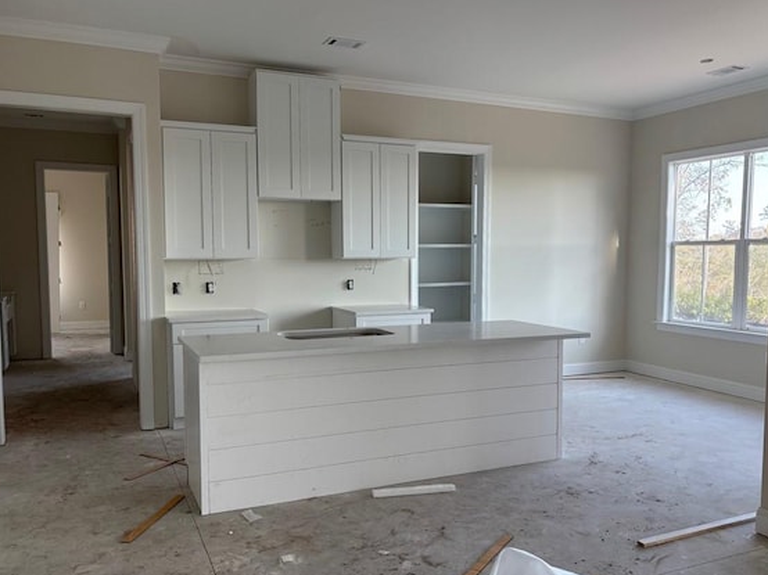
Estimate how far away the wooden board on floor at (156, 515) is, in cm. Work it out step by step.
Edges: (121, 542), (185, 495)
Physical size ≈ 38.8 cm
Size in pixels = √((185 − 121)² + (542 − 495)²) = 79 px
Focal length ≈ 630 px
Distance from the camera = focal length × physical size / size in pixels = 630 × 38.8 / 79 = 309.4 cm
